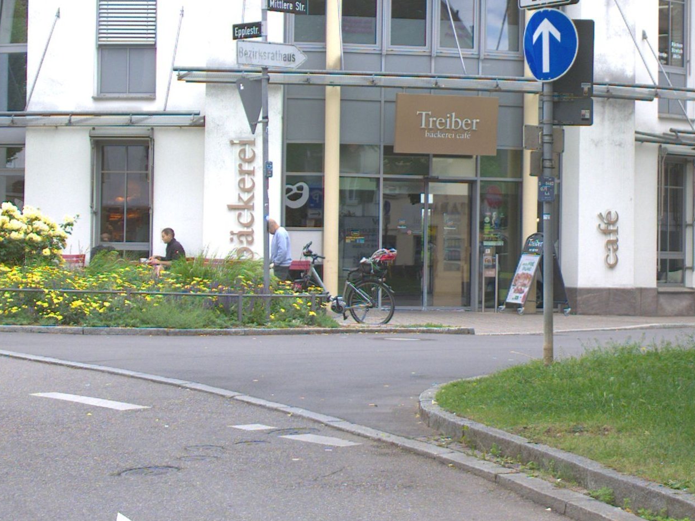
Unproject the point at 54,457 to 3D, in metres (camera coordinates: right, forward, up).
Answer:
(-1.76, 11.44, -1.18)

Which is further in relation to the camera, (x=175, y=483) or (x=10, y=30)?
(x=10, y=30)

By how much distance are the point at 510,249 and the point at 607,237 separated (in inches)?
73.7

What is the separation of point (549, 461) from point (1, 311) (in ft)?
45.9

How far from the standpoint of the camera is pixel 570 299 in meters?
33.0

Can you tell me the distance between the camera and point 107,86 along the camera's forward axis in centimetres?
3273

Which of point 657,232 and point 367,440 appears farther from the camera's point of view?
point 657,232

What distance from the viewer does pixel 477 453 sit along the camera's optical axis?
36.5 feet

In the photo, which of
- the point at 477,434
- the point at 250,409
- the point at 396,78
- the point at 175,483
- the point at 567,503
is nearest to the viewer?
the point at 567,503

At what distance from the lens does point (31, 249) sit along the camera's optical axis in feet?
83.9

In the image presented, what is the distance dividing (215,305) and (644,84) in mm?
12905

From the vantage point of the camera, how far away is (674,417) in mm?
11375

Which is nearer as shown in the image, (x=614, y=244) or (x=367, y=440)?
(x=367, y=440)

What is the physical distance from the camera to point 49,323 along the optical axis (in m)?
22.8

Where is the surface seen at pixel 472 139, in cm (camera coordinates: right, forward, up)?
(214, 3237, 206)

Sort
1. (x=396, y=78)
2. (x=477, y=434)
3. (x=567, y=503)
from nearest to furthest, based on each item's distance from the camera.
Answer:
(x=567, y=503) < (x=477, y=434) < (x=396, y=78)

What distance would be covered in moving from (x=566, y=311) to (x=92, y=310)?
12665 millimetres

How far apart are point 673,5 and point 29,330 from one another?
661 inches

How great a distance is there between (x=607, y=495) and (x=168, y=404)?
6.01 metres

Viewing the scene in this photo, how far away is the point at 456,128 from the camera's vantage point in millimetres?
32303

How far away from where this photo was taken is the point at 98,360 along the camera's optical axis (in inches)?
725

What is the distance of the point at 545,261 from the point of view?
32608 millimetres

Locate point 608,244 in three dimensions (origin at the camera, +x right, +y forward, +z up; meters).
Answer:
(4.62, 33.59, 0.29)
